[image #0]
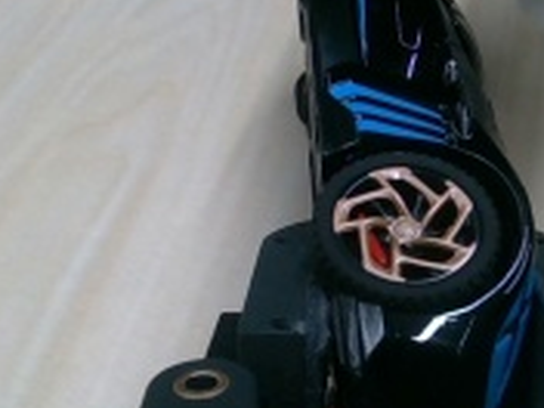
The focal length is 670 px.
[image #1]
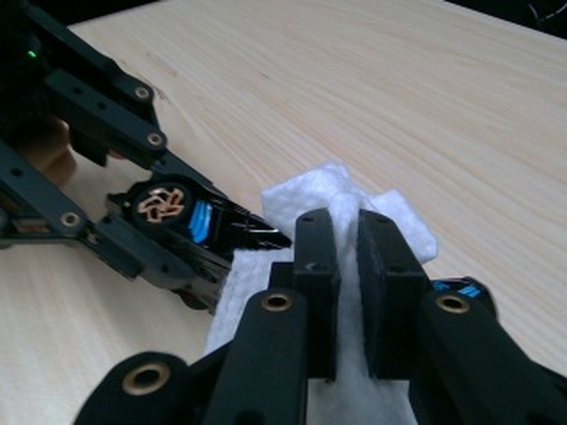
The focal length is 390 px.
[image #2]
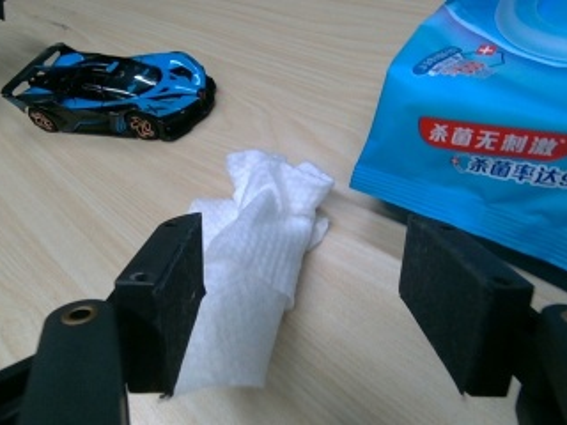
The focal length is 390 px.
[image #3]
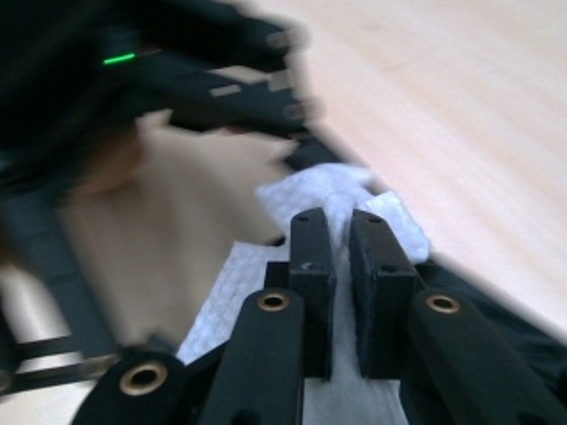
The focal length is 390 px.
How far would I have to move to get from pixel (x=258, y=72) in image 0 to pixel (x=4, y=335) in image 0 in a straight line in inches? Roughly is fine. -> 4 inches
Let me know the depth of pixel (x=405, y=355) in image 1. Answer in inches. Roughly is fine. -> 3 inches
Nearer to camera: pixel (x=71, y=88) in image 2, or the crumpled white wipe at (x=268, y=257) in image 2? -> the crumpled white wipe at (x=268, y=257) in image 2
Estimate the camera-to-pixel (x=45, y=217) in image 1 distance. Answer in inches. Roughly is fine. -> 5 inches
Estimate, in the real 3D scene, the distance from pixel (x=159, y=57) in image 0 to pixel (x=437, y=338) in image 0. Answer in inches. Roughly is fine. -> 6 inches
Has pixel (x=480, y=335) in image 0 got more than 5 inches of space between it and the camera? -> no
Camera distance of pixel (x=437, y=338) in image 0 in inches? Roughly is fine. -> 3 inches
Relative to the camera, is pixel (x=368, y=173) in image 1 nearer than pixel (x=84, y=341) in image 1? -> no
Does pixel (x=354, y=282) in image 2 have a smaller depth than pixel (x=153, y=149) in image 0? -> yes
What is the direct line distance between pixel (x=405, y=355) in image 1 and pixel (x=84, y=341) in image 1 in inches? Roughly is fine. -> 6 inches
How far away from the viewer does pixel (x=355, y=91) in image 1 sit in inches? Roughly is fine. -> 12 inches
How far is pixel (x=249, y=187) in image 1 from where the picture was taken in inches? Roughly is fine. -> 9 inches
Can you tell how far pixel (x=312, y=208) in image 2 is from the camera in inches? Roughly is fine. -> 7 inches
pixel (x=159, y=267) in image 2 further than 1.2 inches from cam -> yes
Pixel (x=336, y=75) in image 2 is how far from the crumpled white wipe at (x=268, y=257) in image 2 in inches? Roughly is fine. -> 6 inches
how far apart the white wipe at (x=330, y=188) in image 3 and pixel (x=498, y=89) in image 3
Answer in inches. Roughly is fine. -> 6 inches
